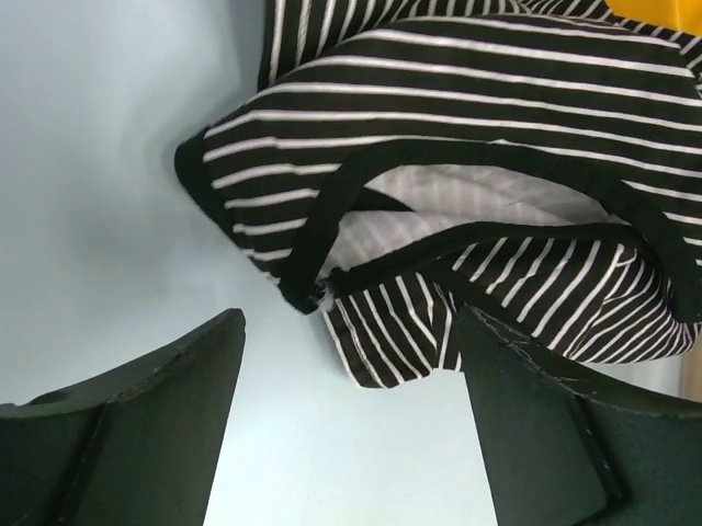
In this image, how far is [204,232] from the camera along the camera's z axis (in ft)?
0.534

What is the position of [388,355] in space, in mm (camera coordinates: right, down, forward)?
(17, 43, 209)

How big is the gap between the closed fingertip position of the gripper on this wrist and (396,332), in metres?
0.063

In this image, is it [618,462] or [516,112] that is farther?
[516,112]

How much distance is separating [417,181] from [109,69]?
0.391 feet

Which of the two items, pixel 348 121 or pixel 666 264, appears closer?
pixel 348 121

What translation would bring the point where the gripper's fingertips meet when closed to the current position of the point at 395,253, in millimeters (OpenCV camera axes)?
(18, -23, 24)

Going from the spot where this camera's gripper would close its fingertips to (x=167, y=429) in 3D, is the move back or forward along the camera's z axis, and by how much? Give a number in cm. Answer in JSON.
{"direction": "back", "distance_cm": 6.1}

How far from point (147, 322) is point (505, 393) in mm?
123

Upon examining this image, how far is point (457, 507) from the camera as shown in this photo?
0.285 meters

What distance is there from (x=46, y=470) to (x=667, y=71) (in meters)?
0.233

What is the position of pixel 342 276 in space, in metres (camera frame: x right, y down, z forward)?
(-0.005, 0.004, 0.172)

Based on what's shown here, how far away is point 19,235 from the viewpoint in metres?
0.130

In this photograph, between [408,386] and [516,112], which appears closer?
[516,112]

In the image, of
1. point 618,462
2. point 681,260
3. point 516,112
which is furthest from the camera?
point 681,260

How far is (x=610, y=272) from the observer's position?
0.629 feet

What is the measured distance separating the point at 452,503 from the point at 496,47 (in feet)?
0.877

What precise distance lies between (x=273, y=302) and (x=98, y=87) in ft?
0.327

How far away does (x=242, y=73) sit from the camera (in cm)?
16.3

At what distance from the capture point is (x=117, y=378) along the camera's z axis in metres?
0.085

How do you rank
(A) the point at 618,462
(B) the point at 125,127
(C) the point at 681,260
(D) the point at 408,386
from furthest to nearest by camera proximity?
(D) the point at 408,386
(C) the point at 681,260
(B) the point at 125,127
(A) the point at 618,462

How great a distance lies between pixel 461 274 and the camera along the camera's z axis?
189mm

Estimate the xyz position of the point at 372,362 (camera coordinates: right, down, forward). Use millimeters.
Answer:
(8, 46, 205)

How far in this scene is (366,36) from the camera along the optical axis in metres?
0.152

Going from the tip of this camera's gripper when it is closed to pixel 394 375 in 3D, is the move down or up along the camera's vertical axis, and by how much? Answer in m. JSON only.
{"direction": "down", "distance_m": 0.036}

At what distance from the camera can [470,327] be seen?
13.4 centimetres

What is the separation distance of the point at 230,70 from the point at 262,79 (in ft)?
0.049
